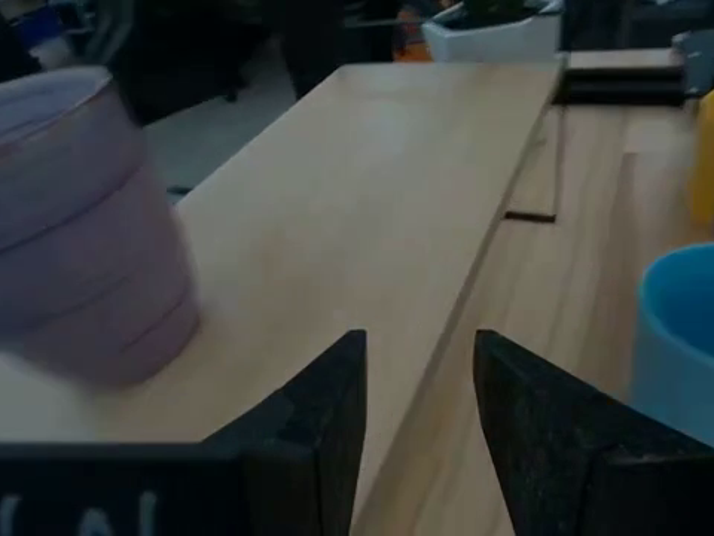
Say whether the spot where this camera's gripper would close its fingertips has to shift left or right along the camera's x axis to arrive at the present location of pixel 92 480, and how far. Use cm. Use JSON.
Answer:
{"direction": "left", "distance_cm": 3.5}

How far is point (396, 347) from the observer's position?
0.18 meters

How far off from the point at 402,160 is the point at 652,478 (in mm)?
257

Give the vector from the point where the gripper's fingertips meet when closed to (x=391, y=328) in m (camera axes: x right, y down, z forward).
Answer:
(-0.002, 0.004, 0.082)

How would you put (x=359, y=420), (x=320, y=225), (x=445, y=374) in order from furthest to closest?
(x=445, y=374)
(x=320, y=225)
(x=359, y=420)

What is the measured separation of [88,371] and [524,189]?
421mm

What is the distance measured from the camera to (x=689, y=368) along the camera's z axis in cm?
21.3

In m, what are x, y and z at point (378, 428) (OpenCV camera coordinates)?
(0.007, 0.053, 0.159)

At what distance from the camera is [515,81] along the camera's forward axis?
0.34m

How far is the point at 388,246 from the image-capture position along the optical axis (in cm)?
22.9

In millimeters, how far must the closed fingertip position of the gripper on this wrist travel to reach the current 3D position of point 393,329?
81

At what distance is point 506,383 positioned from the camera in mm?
84

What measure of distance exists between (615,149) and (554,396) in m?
0.52

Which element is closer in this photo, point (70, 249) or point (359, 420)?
point (359, 420)

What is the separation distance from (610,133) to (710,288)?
0.33 metres

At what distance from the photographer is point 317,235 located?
0.25 meters

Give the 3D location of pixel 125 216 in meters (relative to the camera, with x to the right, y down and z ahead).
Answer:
(-0.078, -0.017, 0.166)

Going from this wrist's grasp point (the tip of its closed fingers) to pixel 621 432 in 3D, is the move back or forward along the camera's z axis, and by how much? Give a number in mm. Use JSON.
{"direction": "back", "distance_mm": 48}

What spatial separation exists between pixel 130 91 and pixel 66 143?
2.72 inches

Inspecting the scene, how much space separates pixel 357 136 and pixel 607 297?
22.4cm

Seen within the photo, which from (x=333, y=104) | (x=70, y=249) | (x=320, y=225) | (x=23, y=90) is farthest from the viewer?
(x=333, y=104)

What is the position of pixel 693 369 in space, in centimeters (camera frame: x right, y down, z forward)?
(15.5, 4.7, 21.1)

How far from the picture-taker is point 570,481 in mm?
63

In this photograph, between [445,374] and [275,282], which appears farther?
[445,374]

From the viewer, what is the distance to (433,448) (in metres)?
0.30

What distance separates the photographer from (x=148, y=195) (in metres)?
0.17

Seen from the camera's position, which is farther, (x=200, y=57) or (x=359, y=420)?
(x=200, y=57)
